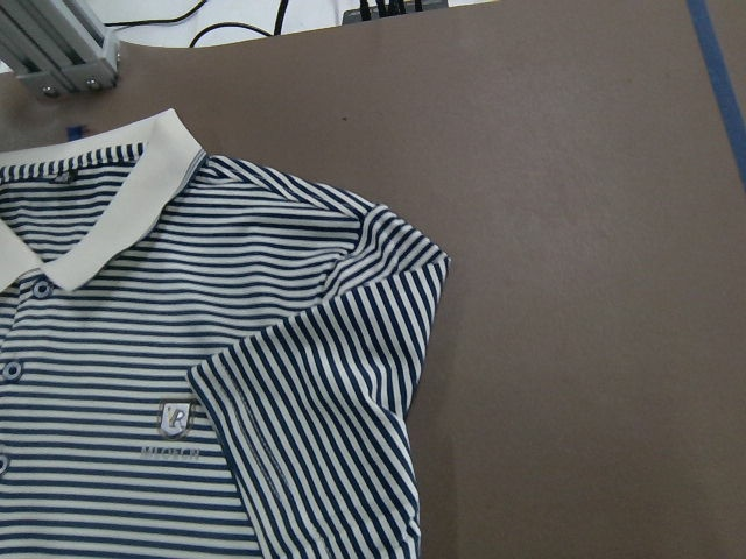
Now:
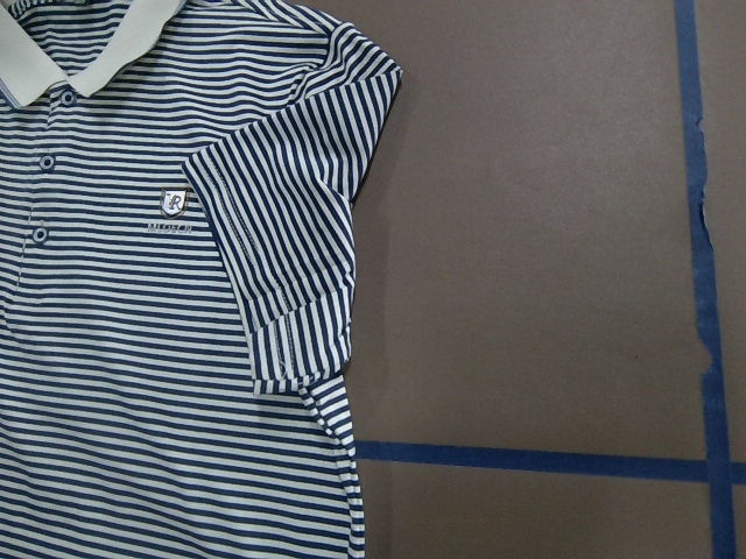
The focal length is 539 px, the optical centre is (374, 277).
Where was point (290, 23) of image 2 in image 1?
[313, 205]
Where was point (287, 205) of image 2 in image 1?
[325, 427]
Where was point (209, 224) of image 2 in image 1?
[222, 448]
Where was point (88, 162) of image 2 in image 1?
[64, 368]
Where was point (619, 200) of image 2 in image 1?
[725, 411]
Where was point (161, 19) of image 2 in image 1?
[160, 200]
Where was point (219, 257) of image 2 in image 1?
[237, 493]
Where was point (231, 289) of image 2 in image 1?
[254, 537]
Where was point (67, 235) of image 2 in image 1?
[34, 465]
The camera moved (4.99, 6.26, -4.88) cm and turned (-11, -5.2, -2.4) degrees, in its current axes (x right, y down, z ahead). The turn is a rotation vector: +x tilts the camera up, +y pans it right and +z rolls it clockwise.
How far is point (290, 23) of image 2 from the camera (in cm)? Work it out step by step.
In image 1: (313, 205)
Lens distortion: small
Without the rotation = (313, 205) rotated by (11, 5.2, 2.4) degrees = (366, 95)
Shift in x = 366 − 290 = 76 px
Pixels from centre = 366 − 374 = -8 px
Depth = (focal length × move right − pixels from centre × move ahead) ÷ shift = (539 × 4.99 − (-8) × (-4.88)) ÷ 76 = (2689.61 − 39.04) ÷ 76 = 2650.57 ÷ 76 = 34.9 cm
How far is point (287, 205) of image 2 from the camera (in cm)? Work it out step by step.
In image 1: (325, 427)
Lens distortion: small
Without the rotation = (325, 427) rotated by (11, 5.2, 2.4) degrees = (371, 318)
Shift in y = 318 − 205 = 113 px
Pixels from centre = 318 − 277 = 41 px
Depth = (focal length × move down − pixels from centre × move ahead) ÷ shift = (539 × 6.26 − 41 × (-4.88)) ÷ 113 = (3374.14 − (-200.08)) ÷ 113 = 3574.22 ÷ 113 = 31.6 cm
